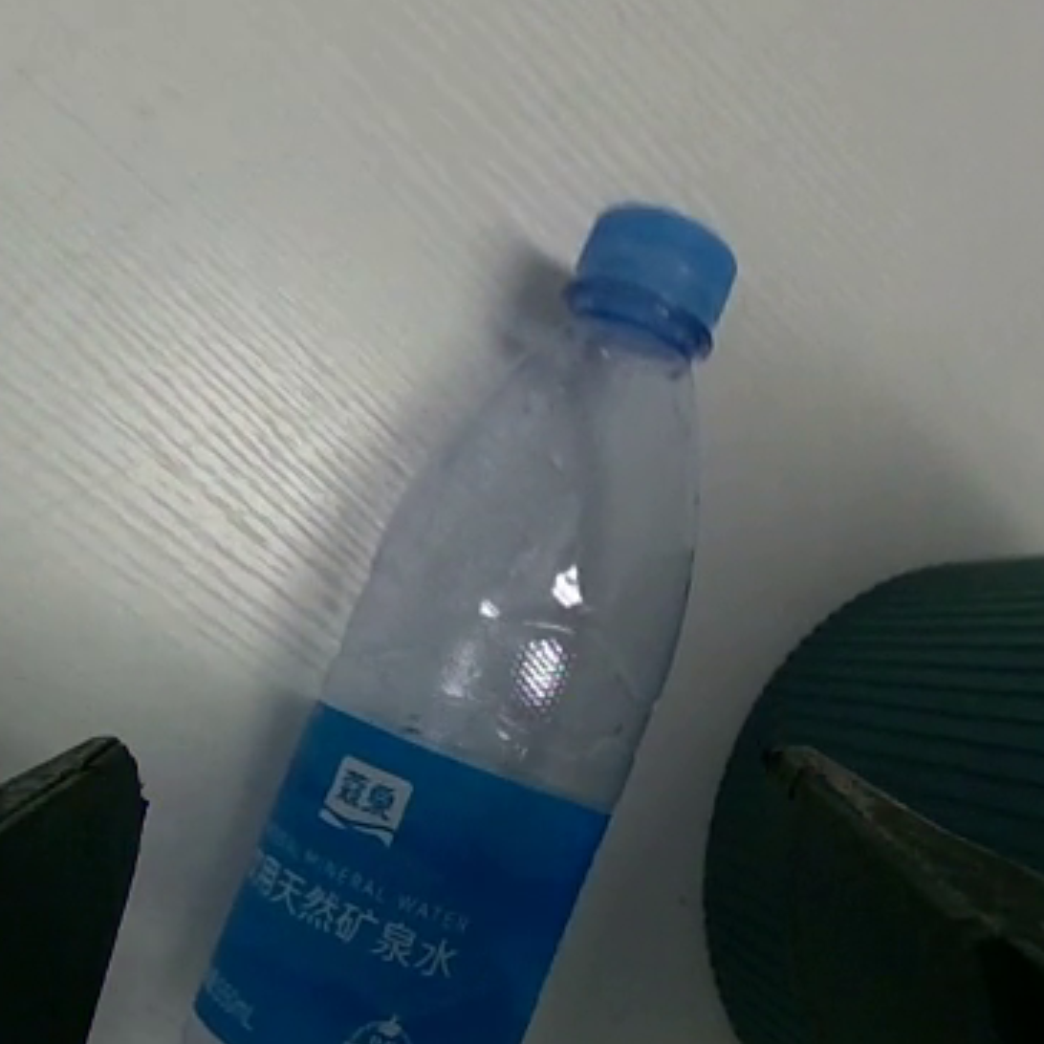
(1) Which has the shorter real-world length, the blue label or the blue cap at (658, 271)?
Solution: blue cap
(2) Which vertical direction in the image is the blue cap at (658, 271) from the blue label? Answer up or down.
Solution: up
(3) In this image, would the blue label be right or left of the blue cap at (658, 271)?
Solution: left
